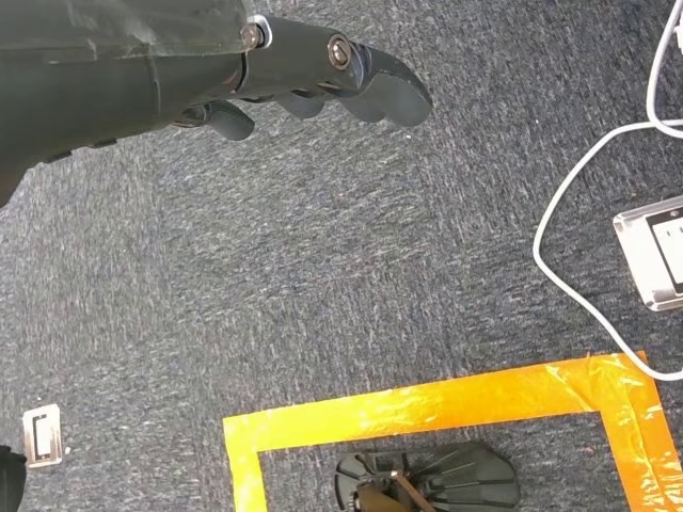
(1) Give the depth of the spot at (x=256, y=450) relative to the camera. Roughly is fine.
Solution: I'd estimate 687 mm.
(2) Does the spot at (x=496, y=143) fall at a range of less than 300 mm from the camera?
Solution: no
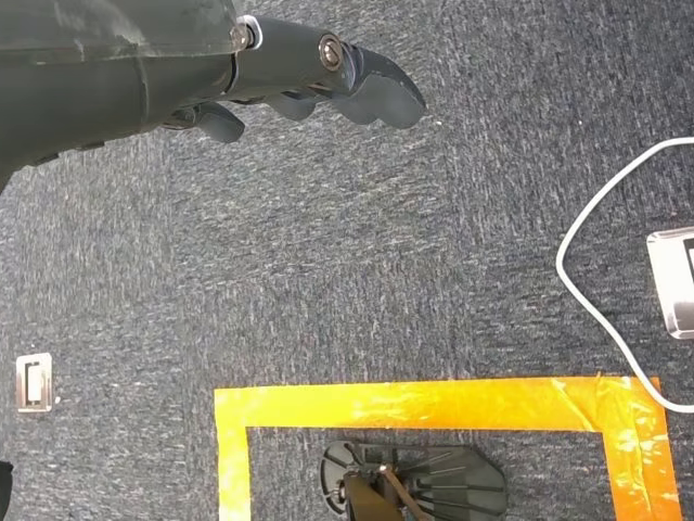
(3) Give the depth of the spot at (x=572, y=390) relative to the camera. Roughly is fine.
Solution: I'd estimate 527 mm.
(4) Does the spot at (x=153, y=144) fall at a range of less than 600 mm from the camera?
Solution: no
